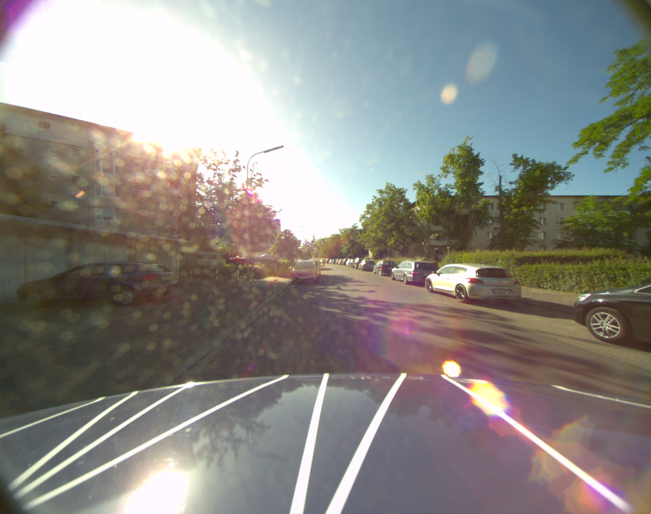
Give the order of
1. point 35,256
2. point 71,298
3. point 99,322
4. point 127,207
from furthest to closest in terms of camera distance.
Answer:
point 127,207 → point 35,256 → point 71,298 → point 99,322

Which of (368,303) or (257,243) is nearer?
(368,303)

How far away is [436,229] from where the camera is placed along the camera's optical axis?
42.9 meters

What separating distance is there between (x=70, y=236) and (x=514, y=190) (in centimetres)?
4027

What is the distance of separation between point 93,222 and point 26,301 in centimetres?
2538

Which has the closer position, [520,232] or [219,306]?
[219,306]

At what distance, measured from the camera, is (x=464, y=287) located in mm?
7718

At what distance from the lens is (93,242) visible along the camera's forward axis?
32.8 feet

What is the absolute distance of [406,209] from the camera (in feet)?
142

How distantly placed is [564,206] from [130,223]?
70253mm

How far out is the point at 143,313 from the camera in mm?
6841

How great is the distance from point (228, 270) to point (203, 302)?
30.3 ft

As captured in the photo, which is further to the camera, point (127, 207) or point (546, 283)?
point (127, 207)

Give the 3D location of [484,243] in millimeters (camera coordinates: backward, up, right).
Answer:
(-42885, 2989, 29673)

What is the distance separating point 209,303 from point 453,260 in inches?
646

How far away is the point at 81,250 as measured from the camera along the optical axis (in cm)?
962

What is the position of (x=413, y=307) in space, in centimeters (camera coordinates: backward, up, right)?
(-765, -161, 288)

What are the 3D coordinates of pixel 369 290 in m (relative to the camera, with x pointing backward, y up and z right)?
(-11.93, -1.58, 2.22)

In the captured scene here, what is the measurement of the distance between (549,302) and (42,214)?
4039 centimetres

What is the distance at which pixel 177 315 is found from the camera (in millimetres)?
6667

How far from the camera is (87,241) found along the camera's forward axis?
9.76 m

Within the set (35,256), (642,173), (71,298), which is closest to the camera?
(71,298)

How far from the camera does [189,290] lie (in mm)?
11833
